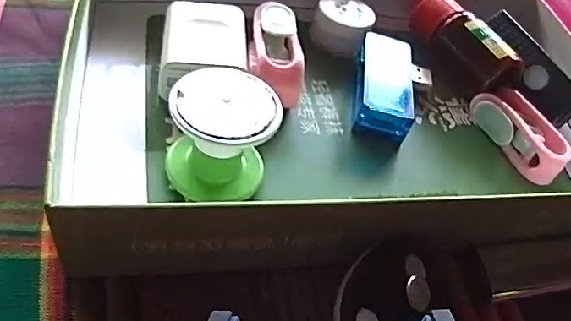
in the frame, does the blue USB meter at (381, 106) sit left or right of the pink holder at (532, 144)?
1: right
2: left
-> 2
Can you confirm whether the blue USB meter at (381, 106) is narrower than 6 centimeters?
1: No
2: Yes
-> 2
